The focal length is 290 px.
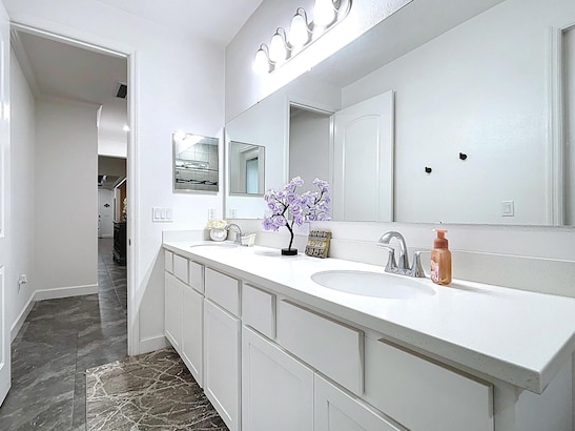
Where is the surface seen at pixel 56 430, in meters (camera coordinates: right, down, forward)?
(-1.12, 1.04, 1.36)

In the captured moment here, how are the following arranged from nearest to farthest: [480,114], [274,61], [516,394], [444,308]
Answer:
1. [516,394]
2. [444,308]
3. [480,114]
4. [274,61]

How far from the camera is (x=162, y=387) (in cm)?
172

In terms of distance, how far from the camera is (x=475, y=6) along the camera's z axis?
3.25 feet

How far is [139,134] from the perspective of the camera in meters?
2.10

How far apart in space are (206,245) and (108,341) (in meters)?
1.23

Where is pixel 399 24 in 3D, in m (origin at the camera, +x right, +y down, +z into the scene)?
(0.46, -0.79, 1.22)

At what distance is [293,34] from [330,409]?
1862 millimetres

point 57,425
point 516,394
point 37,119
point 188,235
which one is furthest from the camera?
point 37,119

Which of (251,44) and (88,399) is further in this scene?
(251,44)

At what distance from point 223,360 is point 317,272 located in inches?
24.5

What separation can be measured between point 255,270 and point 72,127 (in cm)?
376

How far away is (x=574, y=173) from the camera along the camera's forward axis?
824 mm

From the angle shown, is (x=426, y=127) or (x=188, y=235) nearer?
(x=426, y=127)

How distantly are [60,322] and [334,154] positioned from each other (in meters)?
3.00

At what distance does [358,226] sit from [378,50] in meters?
0.79

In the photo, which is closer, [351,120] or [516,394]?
[516,394]

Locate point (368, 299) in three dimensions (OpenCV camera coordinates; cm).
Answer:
(21, 21, 76)

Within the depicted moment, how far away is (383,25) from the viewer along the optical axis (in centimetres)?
127

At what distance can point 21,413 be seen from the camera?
1456 millimetres

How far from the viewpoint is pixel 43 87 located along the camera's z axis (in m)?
3.12

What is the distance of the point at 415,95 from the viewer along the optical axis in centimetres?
116

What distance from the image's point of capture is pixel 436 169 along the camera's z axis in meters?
1.11
